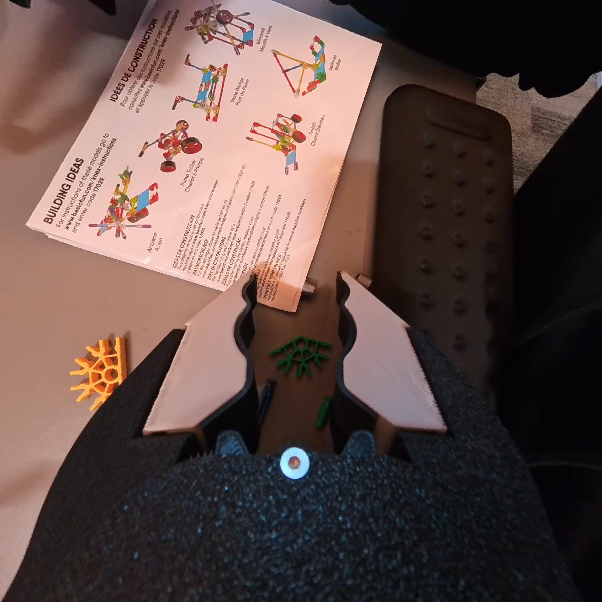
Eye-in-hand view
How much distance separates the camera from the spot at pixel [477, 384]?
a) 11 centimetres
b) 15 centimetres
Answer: b)
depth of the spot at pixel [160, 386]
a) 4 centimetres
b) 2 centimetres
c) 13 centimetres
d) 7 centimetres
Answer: d)
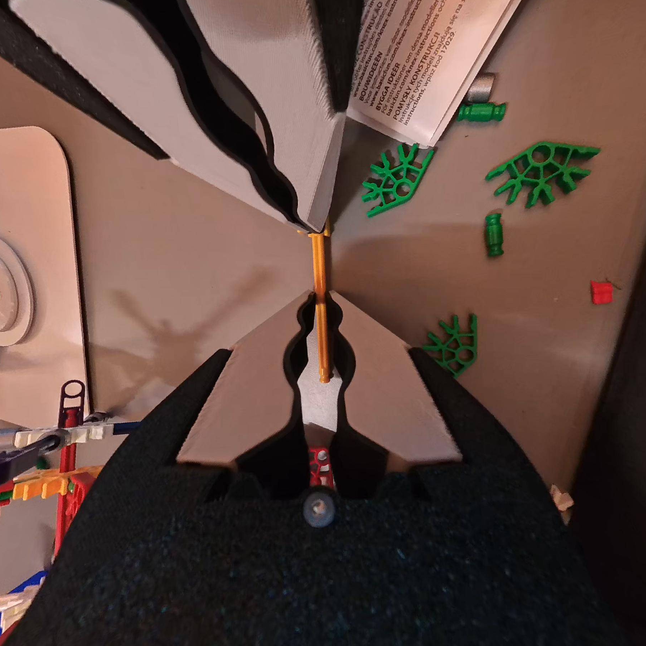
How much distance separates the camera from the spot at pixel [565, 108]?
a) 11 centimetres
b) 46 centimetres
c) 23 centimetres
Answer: a)
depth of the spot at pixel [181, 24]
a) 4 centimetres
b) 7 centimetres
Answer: b)
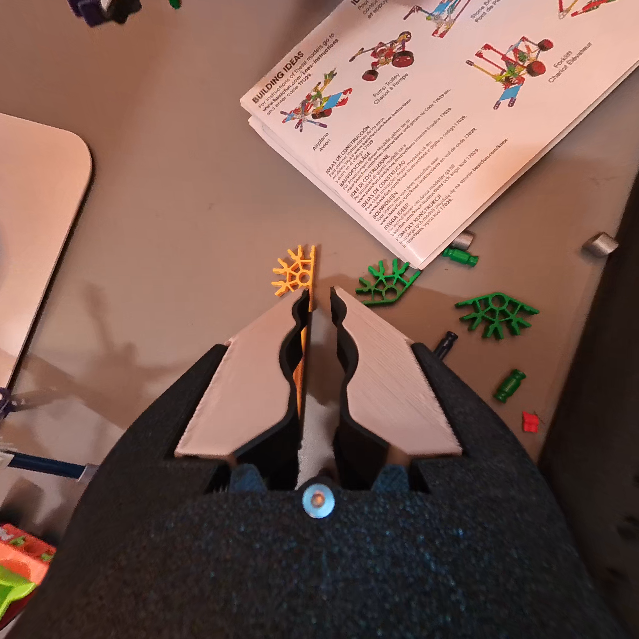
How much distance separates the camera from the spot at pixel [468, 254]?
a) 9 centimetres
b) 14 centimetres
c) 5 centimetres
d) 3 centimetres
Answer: b)
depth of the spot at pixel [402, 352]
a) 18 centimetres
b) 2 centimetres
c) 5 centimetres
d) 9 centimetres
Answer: d)
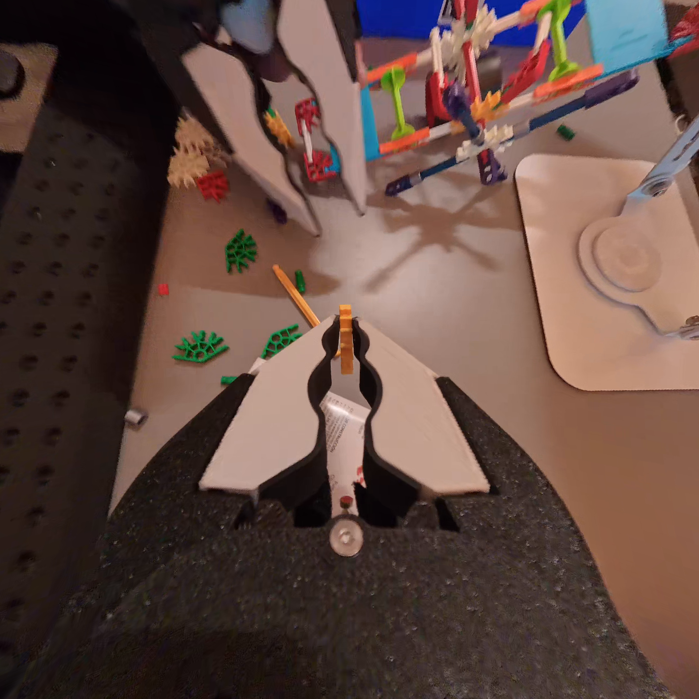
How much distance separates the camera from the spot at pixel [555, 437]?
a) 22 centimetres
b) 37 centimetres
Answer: a)
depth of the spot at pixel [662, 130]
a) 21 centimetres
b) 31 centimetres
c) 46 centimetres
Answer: b)
